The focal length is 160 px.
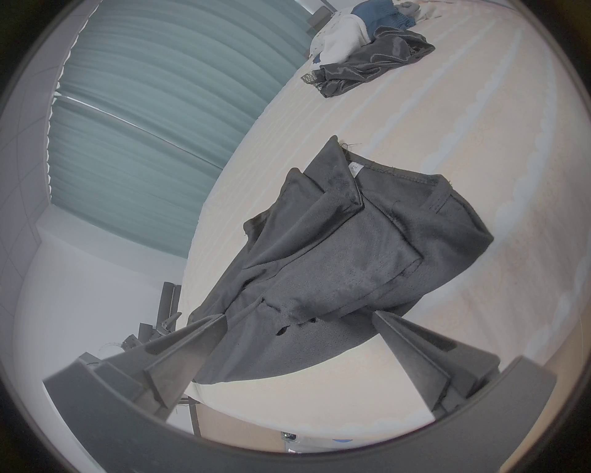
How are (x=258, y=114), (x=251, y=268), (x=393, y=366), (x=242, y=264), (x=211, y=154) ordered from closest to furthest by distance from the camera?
1. (x=393, y=366)
2. (x=251, y=268)
3. (x=242, y=264)
4. (x=258, y=114)
5. (x=211, y=154)

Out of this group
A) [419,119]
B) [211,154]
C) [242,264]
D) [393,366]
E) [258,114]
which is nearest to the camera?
[393,366]

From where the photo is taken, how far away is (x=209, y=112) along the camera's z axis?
1075 mm

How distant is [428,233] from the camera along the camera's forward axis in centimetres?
8.8

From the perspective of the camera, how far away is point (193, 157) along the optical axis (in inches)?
51.83

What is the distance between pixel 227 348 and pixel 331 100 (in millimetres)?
510

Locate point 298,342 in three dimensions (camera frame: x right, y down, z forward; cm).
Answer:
(0.3, 9.9, 13.3)

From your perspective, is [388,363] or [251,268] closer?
[388,363]

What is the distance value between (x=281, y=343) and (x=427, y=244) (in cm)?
15.7

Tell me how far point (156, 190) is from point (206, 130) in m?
0.906

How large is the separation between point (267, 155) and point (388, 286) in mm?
435

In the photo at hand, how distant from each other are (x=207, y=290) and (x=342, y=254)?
45.5 centimetres

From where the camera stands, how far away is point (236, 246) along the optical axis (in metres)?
0.350

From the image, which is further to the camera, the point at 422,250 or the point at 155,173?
the point at 155,173

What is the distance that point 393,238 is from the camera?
4.06 inches

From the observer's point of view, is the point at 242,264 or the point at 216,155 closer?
the point at 242,264

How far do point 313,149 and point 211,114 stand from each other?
147.5 cm

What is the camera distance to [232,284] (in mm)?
251

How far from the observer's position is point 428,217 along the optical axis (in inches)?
3.49

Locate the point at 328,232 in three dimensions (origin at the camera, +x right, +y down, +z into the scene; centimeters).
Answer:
(3.2, -0.4, 15.4)

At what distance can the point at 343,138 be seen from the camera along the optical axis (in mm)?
200

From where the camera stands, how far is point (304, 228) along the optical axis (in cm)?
16.0

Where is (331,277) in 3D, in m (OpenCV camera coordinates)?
(0.031, 0.034, 0.130)
